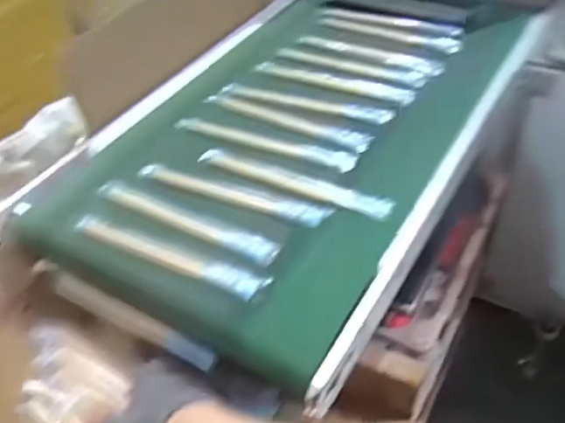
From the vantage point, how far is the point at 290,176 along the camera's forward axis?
0.589 m

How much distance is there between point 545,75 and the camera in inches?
28.45

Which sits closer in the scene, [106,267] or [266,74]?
[106,267]

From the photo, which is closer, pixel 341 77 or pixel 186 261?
pixel 186 261

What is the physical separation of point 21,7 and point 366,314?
3.497ft

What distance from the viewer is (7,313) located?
0.621 m

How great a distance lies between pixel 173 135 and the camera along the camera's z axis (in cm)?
65.8

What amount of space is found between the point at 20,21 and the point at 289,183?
2.930 feet

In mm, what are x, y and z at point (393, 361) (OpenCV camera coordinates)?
(101, 136, 484)

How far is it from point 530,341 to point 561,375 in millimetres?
79

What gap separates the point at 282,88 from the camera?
71.4cm

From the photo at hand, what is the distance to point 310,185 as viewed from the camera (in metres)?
0.573

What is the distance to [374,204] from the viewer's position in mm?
533

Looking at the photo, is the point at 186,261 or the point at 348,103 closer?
the point at 186,261

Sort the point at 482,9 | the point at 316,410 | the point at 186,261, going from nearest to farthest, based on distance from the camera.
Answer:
the point at 316,410 < the point at 186,261 < the point at 482,9

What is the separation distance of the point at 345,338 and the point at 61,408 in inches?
11.88

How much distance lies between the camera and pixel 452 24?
79.3 cm

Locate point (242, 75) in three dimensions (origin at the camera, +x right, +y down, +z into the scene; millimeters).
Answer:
(-55, -189, 739)

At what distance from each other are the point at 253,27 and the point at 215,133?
0.881 feet

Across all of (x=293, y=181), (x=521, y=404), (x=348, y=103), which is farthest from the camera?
(x=521, y=404)

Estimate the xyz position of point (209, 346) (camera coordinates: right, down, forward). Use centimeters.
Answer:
(-6.6, 12.1, 47.8)

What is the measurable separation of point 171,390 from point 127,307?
0.096m

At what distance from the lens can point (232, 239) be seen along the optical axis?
53.1 cm
